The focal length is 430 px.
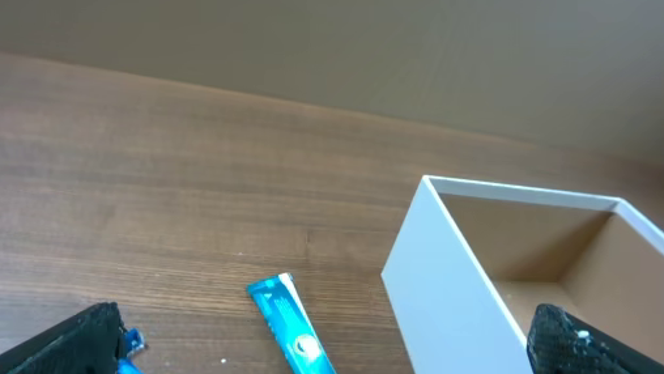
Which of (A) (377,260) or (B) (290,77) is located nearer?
(A) (377,260)

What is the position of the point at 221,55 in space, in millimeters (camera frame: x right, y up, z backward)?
(-148, 176, -561)

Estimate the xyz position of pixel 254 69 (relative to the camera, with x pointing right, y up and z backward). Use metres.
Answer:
(-0.107, 0.161, -0.578)

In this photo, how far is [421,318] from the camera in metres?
0.29

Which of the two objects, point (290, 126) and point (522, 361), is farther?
point (290, 126)

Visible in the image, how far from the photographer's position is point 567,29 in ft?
1.95

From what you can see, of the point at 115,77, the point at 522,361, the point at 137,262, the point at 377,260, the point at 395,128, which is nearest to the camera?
the point at 522,361

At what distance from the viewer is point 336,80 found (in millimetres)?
601

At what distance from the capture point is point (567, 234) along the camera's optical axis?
36.4 centimetres

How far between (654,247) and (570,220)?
0.191ft

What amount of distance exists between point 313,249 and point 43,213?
214mm

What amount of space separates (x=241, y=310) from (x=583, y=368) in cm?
25.1

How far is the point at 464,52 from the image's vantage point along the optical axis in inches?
23.59

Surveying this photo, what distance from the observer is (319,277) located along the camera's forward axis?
0.34 m

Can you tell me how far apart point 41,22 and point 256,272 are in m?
0.45

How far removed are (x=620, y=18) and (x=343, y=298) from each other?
0.58 metres

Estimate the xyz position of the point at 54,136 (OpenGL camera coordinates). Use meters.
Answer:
(-0.272, 0.049, -0.408)

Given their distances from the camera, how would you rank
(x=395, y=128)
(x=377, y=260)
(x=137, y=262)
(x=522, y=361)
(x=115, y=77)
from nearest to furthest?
(x=522, y=361), (x=137, y=262), (x=377, y=260), (x=115, y=77), (x=395, y=128)

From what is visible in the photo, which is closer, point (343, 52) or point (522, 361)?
point (522, 361)

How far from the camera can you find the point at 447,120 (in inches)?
26.08

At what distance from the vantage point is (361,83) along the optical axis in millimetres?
608

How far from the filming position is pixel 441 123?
663 millimetres

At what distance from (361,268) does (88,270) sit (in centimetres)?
20.6
